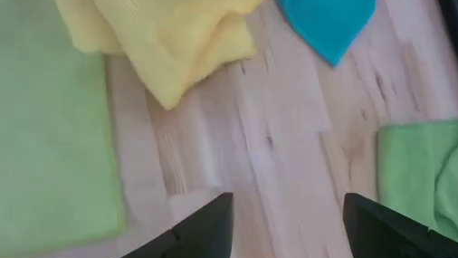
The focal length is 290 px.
1. To put the green towel at x=443, y=184 at the image centre by sliding the object itself, should it move right or left?
Left.
2. If the camera panned left, would the green towel at x=443, y=184's distance from the centre of the view grow?
Yes.
